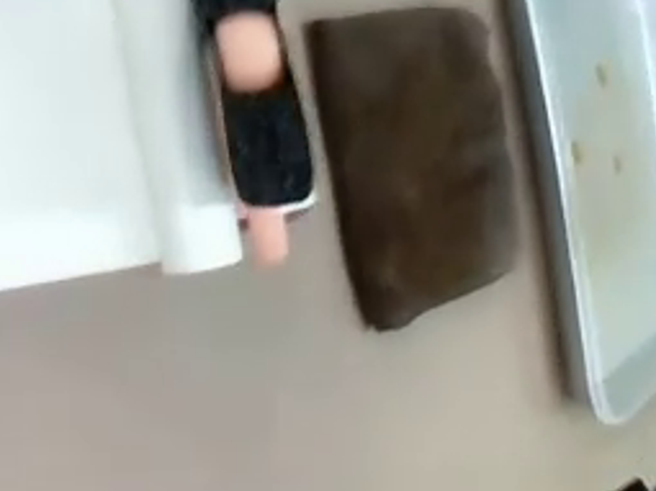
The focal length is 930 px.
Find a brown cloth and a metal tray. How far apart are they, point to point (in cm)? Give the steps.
Brown cloth: at (412, 122), depth ≈ 50.1 cm
Metal tray: at (595, 19), depth ≈ 71.8 cm
Gap across the image ≈ 21.9 cm
Depth gap = 71.8 - 50.1 = 21.7 cm
Total distance = √(gap across the image² + depth gap²) = √(21.9² + 21.7²) = 30.8 cm
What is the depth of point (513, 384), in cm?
58.4
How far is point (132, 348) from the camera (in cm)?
37.0
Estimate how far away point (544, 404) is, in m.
0.611
